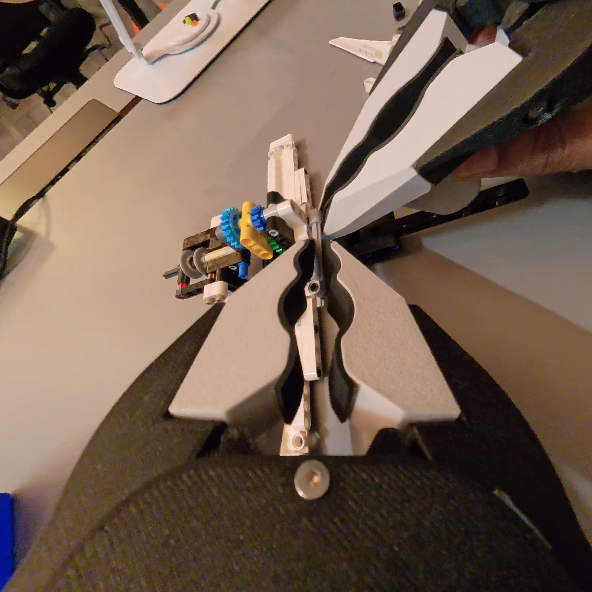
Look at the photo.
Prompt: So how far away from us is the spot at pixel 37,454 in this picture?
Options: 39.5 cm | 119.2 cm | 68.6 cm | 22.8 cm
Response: 22.8 cm

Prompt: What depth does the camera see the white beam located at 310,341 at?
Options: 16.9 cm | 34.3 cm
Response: 16.9 cm

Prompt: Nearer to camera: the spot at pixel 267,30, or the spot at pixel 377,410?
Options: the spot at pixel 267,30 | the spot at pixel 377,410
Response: the spot at pixel 377,410

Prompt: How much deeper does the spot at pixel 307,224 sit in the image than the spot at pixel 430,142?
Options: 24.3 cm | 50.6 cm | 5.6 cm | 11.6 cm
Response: 5.6 cm

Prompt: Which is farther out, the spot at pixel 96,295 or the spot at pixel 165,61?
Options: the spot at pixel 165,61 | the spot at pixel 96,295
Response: the spot at pixel 165,61

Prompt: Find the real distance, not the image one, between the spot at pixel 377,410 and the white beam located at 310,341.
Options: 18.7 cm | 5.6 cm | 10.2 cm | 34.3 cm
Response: 10.2 cm

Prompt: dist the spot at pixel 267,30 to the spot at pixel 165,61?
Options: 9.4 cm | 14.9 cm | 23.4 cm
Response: 14.9 cm

